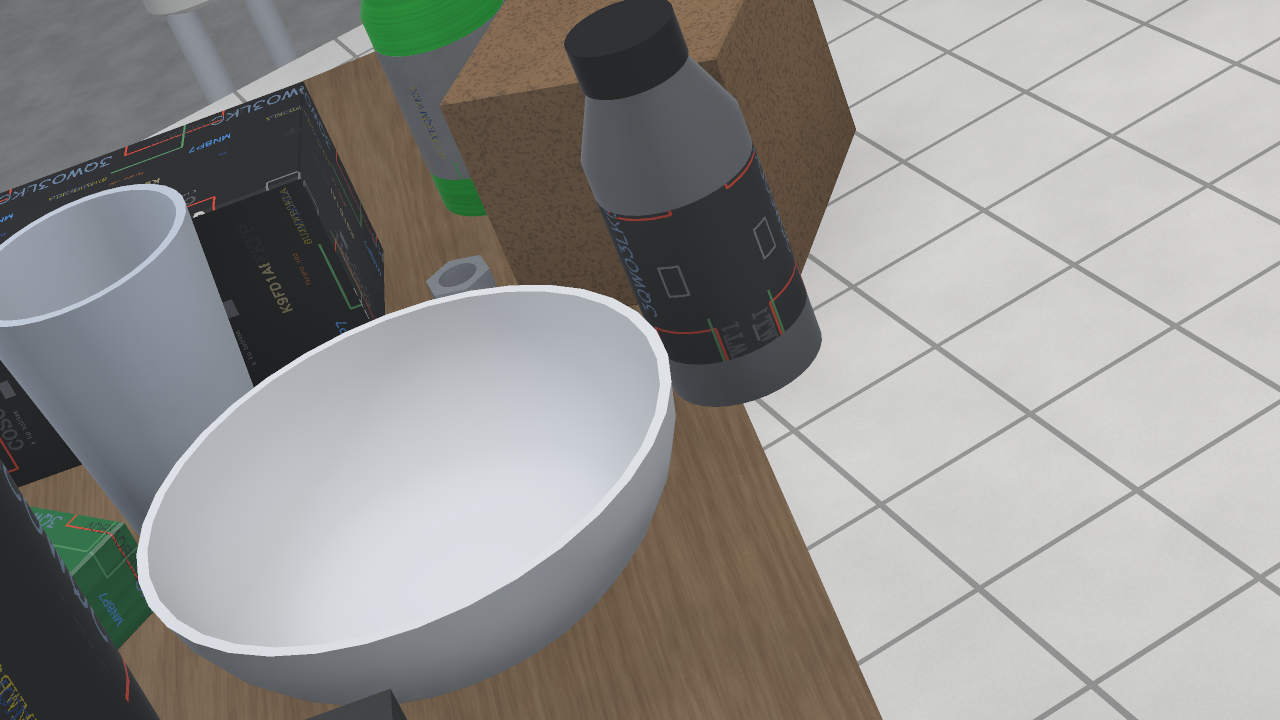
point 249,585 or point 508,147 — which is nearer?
point 249,585

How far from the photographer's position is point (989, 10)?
0.79 meters

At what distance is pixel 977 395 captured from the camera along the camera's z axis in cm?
61.9

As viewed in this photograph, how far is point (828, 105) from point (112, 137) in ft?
7.97

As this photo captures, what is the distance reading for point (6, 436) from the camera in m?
0.74

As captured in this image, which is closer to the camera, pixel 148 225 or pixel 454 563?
pixel 454 563

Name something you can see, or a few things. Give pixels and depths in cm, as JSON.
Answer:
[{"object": "cup", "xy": [122, 340], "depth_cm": 64.4}, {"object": "bowl", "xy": [417, 496], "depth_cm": 65.4}]

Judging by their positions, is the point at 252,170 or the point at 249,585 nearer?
the point at 249,585

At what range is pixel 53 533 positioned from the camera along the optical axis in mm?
661

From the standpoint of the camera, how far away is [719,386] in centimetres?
64.9

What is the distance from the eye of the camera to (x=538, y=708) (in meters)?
0.57

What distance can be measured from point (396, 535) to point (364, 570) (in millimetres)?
14

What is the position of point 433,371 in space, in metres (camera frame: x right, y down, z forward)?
(-0.058, 0.003, 0.659)

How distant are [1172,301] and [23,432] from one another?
1.165ft

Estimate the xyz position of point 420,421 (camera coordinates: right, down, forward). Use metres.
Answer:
(-0.061, 0.017, 0.659)

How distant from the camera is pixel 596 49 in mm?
606

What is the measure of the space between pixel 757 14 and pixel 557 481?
15.1 centimetres

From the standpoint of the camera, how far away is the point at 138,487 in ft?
2.22
